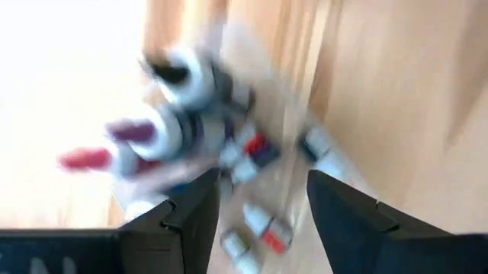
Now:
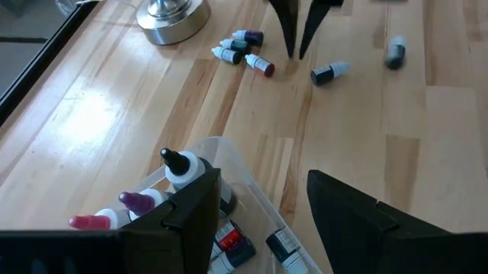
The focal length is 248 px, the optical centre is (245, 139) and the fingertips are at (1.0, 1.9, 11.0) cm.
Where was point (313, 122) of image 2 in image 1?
out of view
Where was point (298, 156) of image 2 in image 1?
[335, 28]
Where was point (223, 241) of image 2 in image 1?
[245, 145]
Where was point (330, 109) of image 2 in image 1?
out of view
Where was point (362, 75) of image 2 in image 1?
out of view
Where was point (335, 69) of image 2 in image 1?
out of view
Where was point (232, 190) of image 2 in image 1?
[249, 85]
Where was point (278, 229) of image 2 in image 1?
[309, 129]
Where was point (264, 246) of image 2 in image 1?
[291, 147]
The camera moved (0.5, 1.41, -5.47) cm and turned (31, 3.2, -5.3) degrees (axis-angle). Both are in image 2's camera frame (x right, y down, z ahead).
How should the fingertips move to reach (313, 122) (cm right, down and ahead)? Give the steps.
In image 1: out of view, so can't triangulate
Depth by eye ≈ 28.8 cm
Right of the camera = (x - centre x) × depth / focal length = (313 - 245) × 28.8 / 248 = 7.9 cm
Down from the camera = (y - centre y) × depth / focal length = (122 - 139) × 28.8 / 248 = -2.0 cm
From the fingertips = (right, down, depth) - fingertips = (7.9, -2.0, 28.8) - (1.0, 1.9, 11.0) = (6.9, -3.9, 17.8) cm
Between the fingers? no
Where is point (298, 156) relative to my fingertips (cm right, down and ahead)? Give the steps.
In image 1: (335, 28)
Lens distortion: small
With the camera's turn undone = (335, 28) rotated by (-31, -3.2, 5.3) degrees = (316, 177)
Disparity in y = 177 - 156 = 21 px
Pixels from centre = 177 - 139 = 38 px
Depth = (focal length × move down - pixels from centre × move ahead) / disparity = (248 × 1.41 - 38 × (-5.47)) / 21 = (349.68 - (-207.86)) / 21 = 557.54 / 21 = 26.5 cm
Right of the camera = (x - centre x) × depth / focal length = (298 - 245) × 26.5 / 248 = 5.7 cm
Down from the camera = (y - centre y) × depth / focal length = (156 - 139) × 26.5 / 248 = 1.8 cm
From the fingertips = (right, down, depth) - fingertips = (5.7, 1.8, 26.5) - (1.0, 1.9, 11.0) = (4.7, -0.1, 15.5) cm
Between the fingers? no
